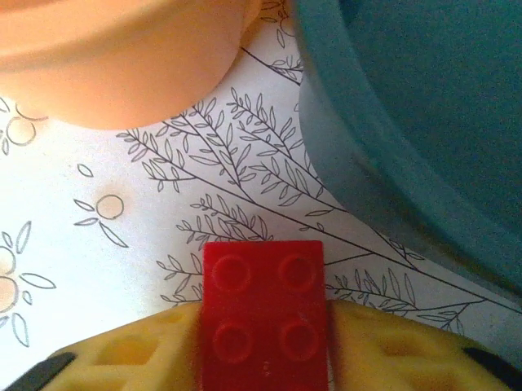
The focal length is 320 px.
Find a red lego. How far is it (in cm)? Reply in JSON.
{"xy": [263, 315], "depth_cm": 7.9}
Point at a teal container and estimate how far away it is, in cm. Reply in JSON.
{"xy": [410, 99], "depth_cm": 10.7}
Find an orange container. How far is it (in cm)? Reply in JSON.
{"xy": [108, 64], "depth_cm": 5.3}
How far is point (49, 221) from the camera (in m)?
0.10
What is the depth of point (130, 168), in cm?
10.3
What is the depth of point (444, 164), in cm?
10.5
